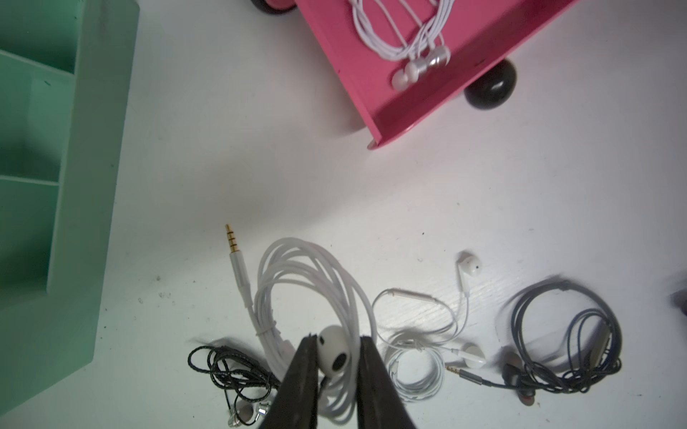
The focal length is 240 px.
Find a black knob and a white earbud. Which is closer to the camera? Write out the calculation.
Black knob: pixel (487, 93), depth ≈ 15.8 cm
White earbud: pixel (335, 356), depth ≈ 8.2 cm
Depths: 8.2 < 15.8
Closer to the camera: white earbud
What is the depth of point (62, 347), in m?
0.203
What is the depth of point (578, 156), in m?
0.197
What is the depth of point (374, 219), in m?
0.211
